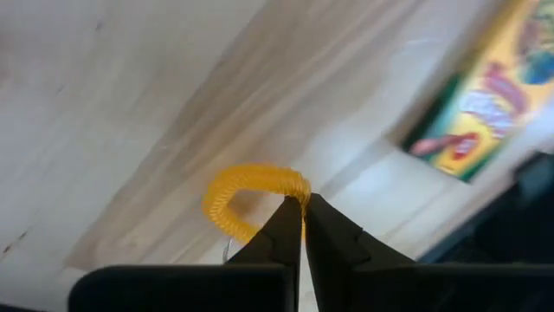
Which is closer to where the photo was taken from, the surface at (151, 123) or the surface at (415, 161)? The surface at (151, 123) is nearer.
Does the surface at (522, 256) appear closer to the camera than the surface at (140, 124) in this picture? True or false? false
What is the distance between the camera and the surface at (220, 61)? The surface at (220, 61) sits about 10 centimeters away.
